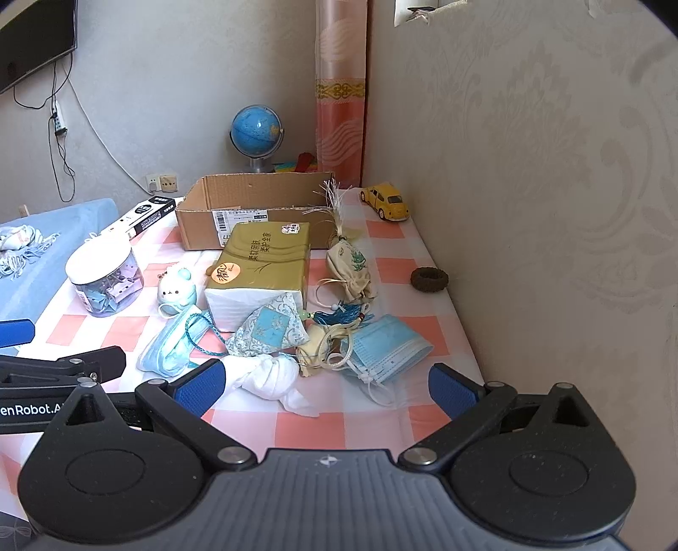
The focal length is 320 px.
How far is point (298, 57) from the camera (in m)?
1.041
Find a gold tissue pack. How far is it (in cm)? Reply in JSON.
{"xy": [259, 265], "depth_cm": 31.0}
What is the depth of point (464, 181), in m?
0.332
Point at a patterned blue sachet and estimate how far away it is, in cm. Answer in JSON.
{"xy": [272, 327], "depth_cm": 27.4}
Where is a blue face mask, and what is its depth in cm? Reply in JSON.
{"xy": [170, 347], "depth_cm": 26.1}
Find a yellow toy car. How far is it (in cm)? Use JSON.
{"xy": [385, 201], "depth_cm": 50.6}
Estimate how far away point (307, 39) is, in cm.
98.9
